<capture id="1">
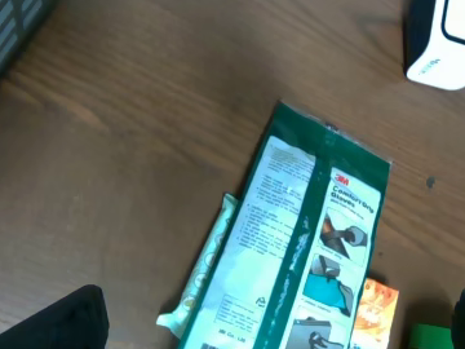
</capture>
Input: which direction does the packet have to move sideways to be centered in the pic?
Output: left
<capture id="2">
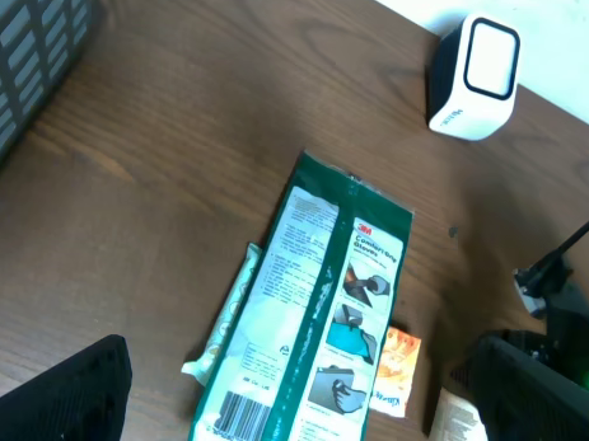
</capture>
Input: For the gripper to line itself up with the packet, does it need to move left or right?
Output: left
